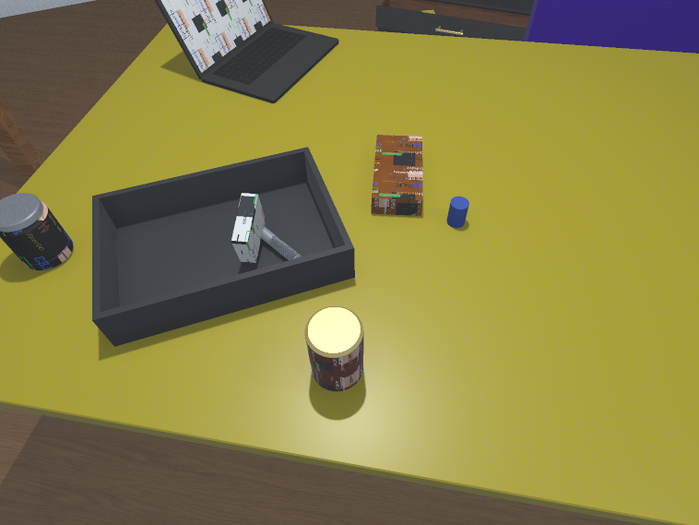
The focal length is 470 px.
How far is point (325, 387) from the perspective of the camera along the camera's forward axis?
0.650 meters

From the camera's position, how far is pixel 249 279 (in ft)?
2.273

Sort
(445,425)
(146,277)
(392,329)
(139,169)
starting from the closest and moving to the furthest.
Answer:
(445,425) → (392,329) → (146,277) → (139,169)

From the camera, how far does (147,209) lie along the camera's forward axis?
2.783 ft

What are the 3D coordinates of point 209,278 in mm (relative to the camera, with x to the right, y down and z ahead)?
(-230, 26, 780)

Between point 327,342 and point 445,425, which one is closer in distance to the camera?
point 327,342

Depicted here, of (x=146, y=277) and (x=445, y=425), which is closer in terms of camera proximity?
(x=445, y=425)

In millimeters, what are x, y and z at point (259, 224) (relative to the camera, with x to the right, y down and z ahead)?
(-148, -62, 779)

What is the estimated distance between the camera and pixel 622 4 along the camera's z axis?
135.8 cm

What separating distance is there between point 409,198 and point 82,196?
0.625 m

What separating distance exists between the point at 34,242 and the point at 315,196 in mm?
461

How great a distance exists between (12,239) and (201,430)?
16.79 inches

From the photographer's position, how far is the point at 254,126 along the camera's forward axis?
1038 mm

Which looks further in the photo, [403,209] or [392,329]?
[403,209]

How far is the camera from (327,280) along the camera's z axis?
758mm

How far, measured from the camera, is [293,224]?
2.789 feet

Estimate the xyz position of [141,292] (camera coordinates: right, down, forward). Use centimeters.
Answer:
(-33.5, 4.9, 76.4)

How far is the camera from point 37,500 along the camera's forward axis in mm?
1343

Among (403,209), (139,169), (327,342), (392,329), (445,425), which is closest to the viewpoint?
(327,342)

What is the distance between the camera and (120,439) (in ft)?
4.736

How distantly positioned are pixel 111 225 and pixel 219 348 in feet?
1.047

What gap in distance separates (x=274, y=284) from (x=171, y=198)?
281mm

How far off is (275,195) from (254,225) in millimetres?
166
